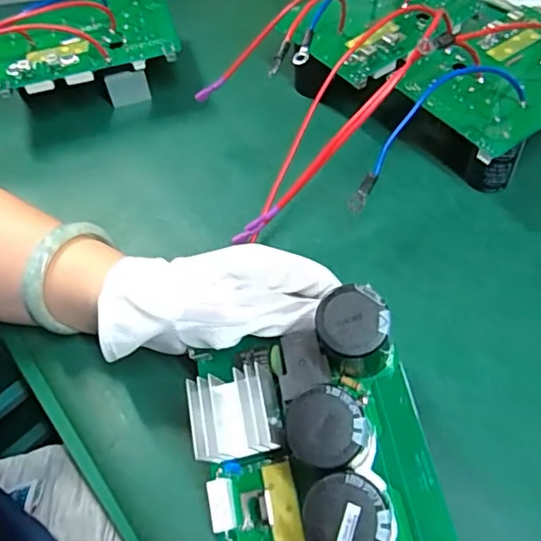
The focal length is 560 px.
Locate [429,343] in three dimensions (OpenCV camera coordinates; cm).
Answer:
(10.0, 4.4, 35.7)

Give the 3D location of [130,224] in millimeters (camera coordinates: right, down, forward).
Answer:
(-109, -37, 432)

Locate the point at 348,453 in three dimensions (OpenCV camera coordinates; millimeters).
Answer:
(33, 75, 245)

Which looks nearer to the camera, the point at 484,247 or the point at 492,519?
the point at 492,519

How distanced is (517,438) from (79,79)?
408mm

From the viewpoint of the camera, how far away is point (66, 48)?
0.46 metres

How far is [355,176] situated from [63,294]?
9.18 inches

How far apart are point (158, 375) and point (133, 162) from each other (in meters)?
0.19

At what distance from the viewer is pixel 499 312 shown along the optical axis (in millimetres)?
368

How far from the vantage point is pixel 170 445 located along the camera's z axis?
0.34m

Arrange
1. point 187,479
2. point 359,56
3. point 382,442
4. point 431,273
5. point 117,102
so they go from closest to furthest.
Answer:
point 382,442 < point 187,479 < point 431,273 < point 359,56 < point 117,102

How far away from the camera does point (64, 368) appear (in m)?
0.36

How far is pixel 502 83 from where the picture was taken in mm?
402

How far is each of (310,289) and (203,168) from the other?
0.18 m

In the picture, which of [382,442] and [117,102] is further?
[117,102]

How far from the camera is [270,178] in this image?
442 mm

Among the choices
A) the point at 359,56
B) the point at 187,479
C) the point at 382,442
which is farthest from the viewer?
the point at 359,56

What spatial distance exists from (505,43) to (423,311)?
233 mm

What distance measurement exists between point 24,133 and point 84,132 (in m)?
0.05

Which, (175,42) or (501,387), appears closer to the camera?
(501,387)

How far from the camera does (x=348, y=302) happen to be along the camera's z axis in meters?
0.27

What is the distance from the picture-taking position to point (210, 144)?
461 millimetres

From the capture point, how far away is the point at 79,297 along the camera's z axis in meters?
0.33
